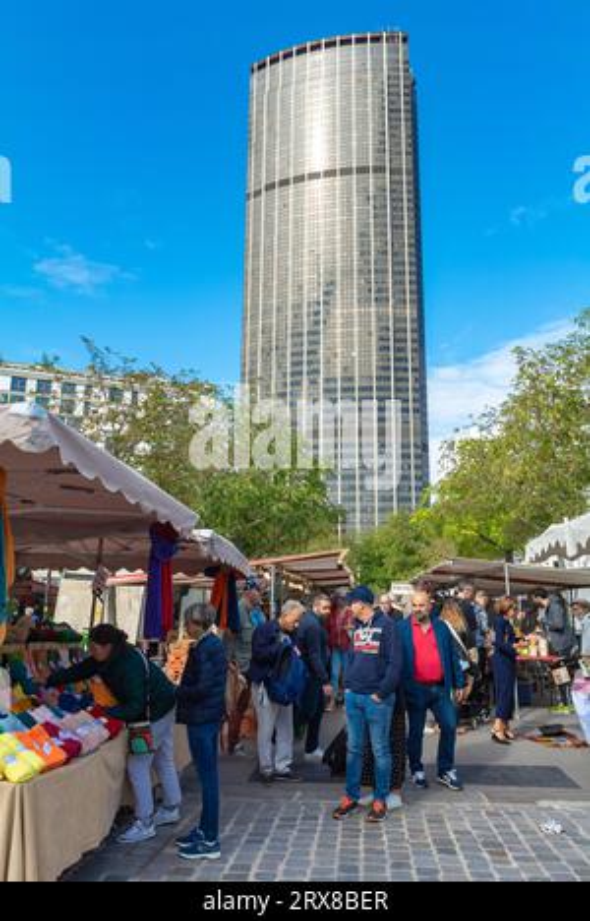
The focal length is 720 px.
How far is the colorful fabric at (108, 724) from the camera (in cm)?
535.4
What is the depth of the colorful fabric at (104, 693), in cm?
575.8
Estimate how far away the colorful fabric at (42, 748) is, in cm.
427.3
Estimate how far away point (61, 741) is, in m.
4.582
